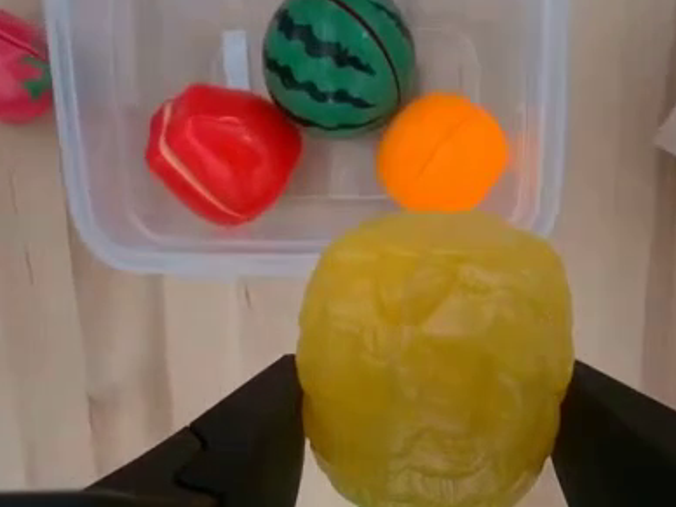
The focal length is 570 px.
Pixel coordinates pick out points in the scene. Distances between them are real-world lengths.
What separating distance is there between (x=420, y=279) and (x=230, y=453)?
3.6 centimetres

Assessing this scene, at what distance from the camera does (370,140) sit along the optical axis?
268 mm

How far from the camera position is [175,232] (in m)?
0.295

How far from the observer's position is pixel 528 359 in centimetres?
8.2

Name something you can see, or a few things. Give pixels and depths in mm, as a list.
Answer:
- yellow pineapple toy [436, 370]: 81 mm
- striped green melon [337, 54]: 202 mm
- red pepper [222, 152]: 225 mm
- orange ball [441, 152]: 210 mm

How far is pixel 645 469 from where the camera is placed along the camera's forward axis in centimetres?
6.9

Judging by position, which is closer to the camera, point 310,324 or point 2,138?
point 310,324

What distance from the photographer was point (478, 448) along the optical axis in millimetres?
82

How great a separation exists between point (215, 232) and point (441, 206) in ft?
0.411

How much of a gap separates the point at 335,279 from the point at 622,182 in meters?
0.210

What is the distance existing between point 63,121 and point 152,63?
0.092m

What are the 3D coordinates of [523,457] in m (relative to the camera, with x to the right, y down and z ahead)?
(0.029, 0.032, 0.084)

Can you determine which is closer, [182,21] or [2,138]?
[182,21]

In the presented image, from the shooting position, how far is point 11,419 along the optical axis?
330mm

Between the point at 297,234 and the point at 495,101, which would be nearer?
the point at 495,101

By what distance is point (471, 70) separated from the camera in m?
0.257

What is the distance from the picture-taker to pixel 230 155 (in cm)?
22.6

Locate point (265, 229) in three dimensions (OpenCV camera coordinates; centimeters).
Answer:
(-3.5, -1.2, 28.6)
